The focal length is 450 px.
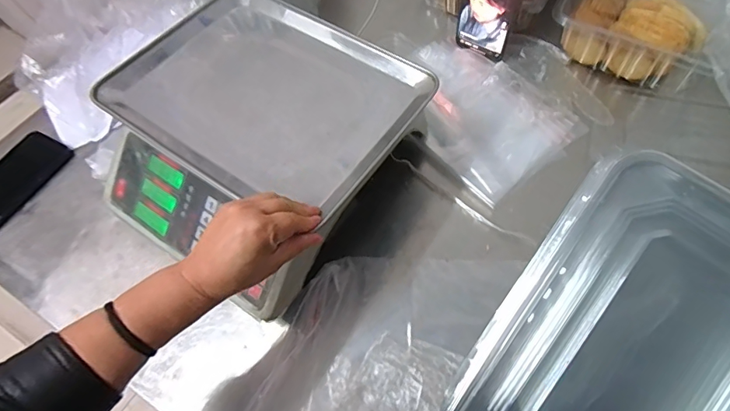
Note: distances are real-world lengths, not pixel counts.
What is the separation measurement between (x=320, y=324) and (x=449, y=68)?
0.39 meters

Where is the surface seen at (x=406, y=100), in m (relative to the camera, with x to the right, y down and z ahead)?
(0.049, -0.116, 0.491)

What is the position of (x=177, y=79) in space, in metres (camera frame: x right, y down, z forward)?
(-0.213, -0.148, 0.551)

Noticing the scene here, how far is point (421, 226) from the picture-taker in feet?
1.84

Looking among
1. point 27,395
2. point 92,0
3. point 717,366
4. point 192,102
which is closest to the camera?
point 717,366

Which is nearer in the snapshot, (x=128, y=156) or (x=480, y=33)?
(x=128, y=156)

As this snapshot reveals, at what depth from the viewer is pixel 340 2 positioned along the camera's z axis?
78.5 cm

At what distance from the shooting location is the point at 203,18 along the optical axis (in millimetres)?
592

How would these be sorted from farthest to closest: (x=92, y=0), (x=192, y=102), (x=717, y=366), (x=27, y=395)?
1. (x=92, y=0)
2. (x=192, y=102)
3. (x=27, y=395)
4. (x=717, y=366)

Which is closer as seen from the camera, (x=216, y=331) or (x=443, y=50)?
(x=216, y=331)

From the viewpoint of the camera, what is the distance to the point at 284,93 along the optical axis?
1.717 ft

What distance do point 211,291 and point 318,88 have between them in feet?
0.84

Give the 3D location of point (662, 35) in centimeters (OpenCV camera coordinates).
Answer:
(41.3, -23.5, 56.0)

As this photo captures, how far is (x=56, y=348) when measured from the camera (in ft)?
1.14

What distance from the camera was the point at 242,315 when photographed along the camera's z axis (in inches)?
21.65

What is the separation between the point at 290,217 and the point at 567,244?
224 millimetres

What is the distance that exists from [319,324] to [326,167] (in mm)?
175

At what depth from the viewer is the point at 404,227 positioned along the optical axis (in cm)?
56.2

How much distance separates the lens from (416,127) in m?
0.55

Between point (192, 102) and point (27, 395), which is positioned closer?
point (27, 395)

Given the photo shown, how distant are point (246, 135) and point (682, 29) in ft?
1.93

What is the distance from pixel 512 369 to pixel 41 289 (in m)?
0.56

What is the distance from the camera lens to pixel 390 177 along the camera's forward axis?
59.0 centimetres
